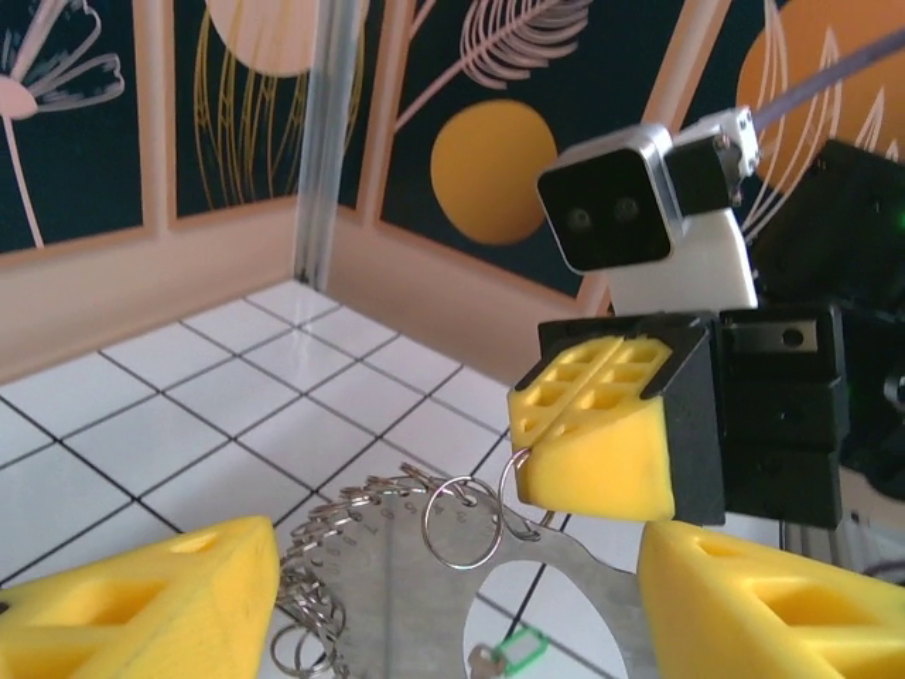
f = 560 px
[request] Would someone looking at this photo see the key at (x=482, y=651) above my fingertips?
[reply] no
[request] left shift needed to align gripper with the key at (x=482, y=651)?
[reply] no
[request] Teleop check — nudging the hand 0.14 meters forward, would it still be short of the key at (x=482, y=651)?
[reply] yes
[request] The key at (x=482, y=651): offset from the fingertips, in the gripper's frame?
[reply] right by 0.021 meters, down by 0.306 meters and forward by 0.192 meters
